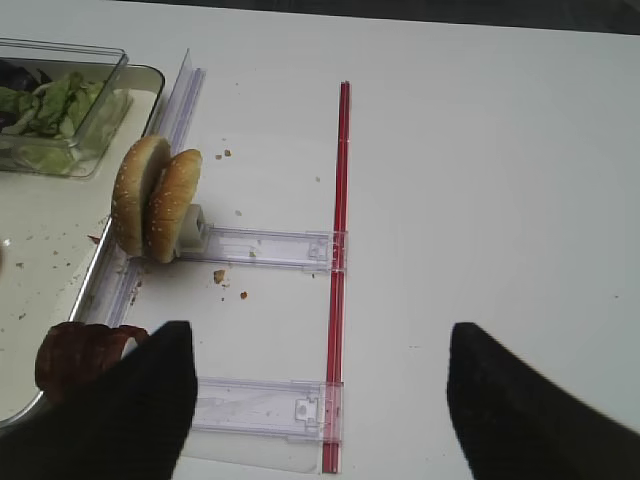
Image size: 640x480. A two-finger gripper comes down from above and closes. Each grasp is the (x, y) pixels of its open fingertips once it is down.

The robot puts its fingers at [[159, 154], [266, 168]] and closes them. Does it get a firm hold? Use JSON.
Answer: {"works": false, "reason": "slips"}

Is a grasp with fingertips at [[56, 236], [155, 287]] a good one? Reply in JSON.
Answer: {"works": false, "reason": "misses"}

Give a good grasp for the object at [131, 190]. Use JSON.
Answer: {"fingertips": [[111, 186], [211, 207]]}

